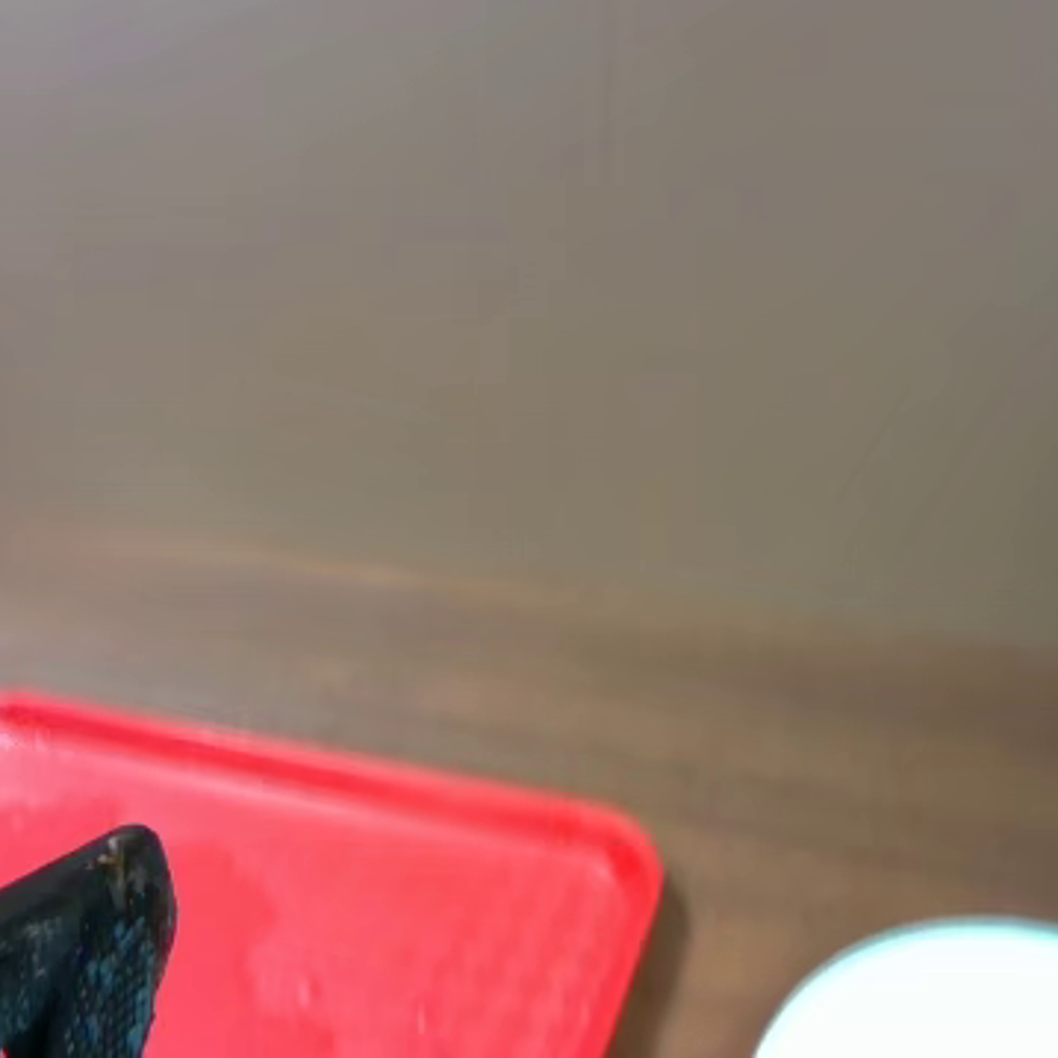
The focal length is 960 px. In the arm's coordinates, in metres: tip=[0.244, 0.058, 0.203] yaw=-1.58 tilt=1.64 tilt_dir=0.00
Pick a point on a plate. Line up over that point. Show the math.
Plate: pixel (635, 929)
Where the gripper would land: below the picture
Gap right in the picture: about 0.003 m
Gap up in the picture: about 0.214 m
Picture right, in the arm's axes = (cos(yaw), sin(yaw)) = (cos(-1.58), sin(-1.58)) = (-0.009, -1.000)
Picture up, in the arm's axes = (-sin(yaw), cos(yaw)) = (1.000, -0.009)
Move = gap right * picture right + gap up * picture up = 0.003 * (-0.009, -1.000) + 0.214 * (1.000, -0.009) = (0.214, -0.005) m
New position = tip + move = (0.244, 0.058) + (0.214, -0.005) = (0.458, 0.053) m
Length of the move = sqrt(0.214^2 + (-0.005)^2) = 0.214 m
Lined up before moving (within 0.02 m)? 0.214 >= 0.02, so no
